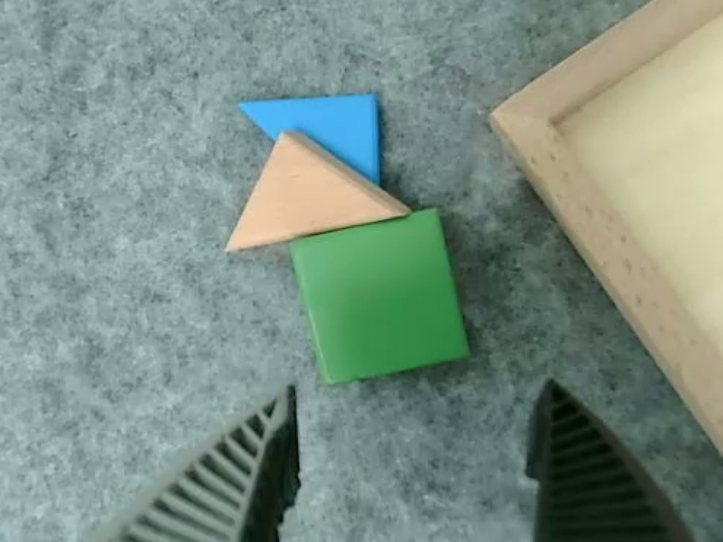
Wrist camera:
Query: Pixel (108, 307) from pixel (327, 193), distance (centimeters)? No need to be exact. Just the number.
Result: 6
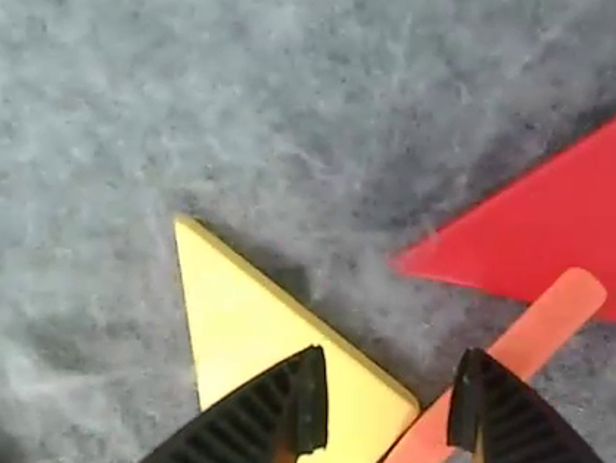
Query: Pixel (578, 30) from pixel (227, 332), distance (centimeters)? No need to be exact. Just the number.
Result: 10
